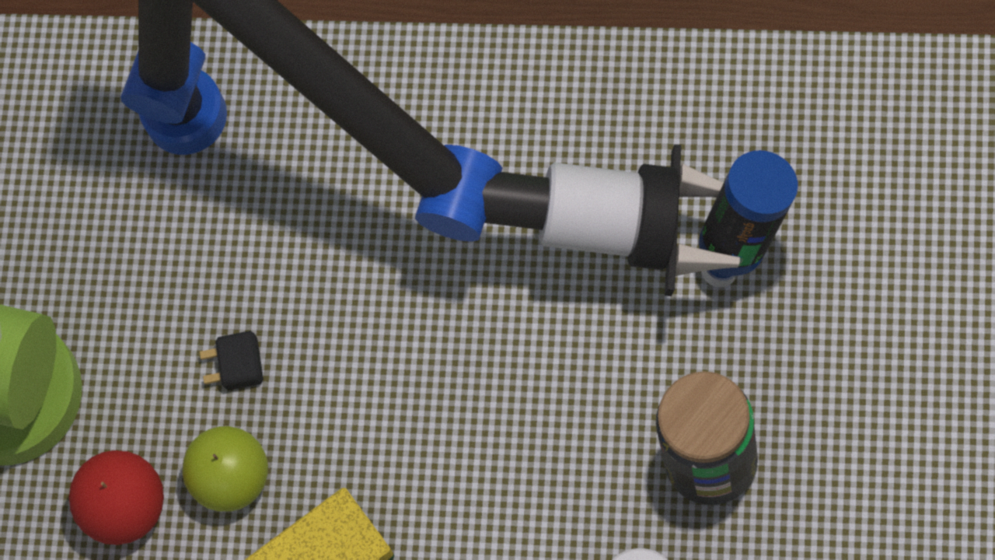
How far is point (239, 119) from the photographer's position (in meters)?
2.396

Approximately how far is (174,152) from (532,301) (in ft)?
1.126

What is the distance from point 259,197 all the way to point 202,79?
0.370 ft

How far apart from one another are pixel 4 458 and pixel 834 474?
2.257 feet

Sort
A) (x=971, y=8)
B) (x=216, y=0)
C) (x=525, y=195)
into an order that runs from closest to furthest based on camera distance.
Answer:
1. (x=216, y=0)
2. (x=525, y=195)
3. (x=971, y=8)

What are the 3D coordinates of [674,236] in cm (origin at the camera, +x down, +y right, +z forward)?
(-3.4, 14.0, 217.4)

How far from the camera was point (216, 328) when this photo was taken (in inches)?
91.97

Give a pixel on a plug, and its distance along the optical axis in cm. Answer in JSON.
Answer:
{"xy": [235, 361], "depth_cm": 230.0}

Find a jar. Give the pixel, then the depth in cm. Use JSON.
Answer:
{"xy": [707, 438], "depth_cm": 210.9}

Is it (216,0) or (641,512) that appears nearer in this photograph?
(216,0)

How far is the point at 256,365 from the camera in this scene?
229.8cm

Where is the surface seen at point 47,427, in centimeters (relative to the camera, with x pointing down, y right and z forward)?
(12.3, -37.5, 228.8)

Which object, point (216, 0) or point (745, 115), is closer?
point (216, 0)

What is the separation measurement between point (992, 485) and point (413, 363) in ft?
1.599

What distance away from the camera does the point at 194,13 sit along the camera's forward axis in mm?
3185

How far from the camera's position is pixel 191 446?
2.249 metres

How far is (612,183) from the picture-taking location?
2181mm

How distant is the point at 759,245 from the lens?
2.186m

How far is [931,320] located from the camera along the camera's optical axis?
226.5 centimetres
